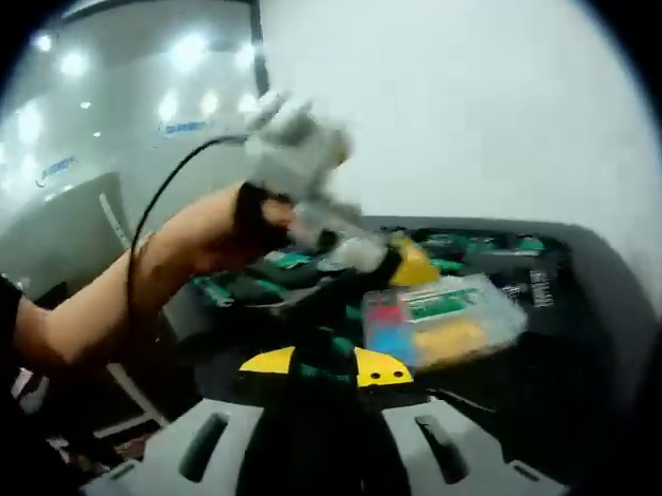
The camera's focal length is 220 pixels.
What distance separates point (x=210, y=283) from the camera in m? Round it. 0.33 m.
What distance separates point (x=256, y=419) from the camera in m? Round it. 0.05 m.
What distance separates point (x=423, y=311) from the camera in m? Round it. 0.15 m.
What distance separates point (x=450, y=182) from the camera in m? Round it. 0.57 m.
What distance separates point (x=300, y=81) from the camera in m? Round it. 0.78 m.
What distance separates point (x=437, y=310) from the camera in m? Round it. 0.15 m.
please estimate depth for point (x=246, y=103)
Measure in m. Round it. 0.88 m.
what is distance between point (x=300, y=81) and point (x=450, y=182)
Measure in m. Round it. 0.75 m.
